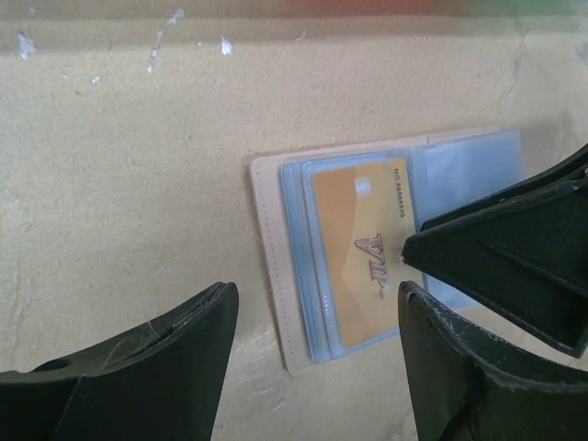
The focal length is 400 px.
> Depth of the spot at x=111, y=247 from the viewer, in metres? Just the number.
0.162
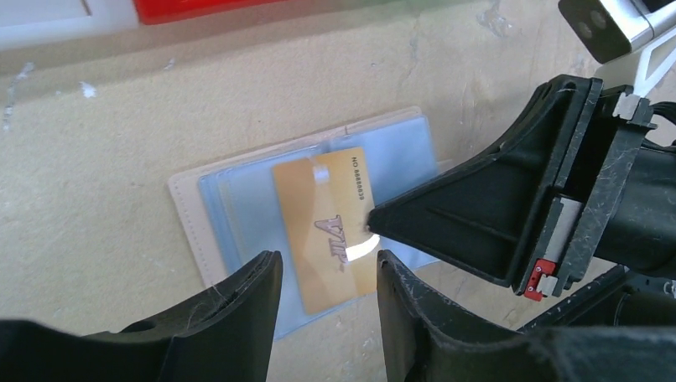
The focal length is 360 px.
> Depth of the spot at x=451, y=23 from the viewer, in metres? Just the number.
0.255
